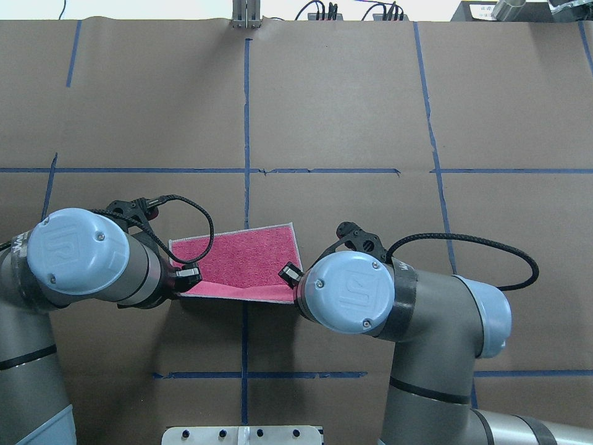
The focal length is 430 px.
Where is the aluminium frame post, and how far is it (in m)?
(246, 13), 0.990 m
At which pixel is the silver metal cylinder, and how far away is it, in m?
(504, 10), 1.078 m
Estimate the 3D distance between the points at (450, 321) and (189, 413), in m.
0.500
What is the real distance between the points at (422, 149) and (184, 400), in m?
0.687
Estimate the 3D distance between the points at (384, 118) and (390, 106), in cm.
3.8
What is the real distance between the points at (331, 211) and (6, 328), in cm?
61.3
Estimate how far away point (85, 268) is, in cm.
36.7
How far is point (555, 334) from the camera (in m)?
0.789
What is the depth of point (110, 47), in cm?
100.9
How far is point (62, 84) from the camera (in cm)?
97.1
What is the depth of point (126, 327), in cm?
78.7
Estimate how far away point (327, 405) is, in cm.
73.8
